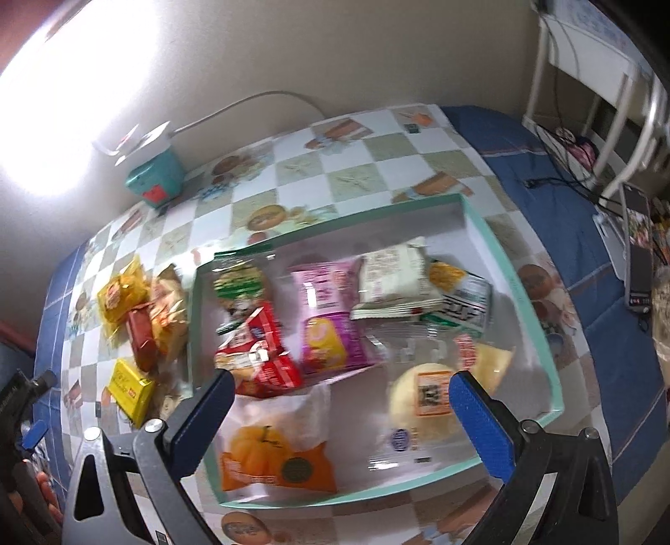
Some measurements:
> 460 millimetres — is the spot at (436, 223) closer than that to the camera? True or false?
true
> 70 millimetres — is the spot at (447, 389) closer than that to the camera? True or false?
false
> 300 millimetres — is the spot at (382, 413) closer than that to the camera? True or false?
true
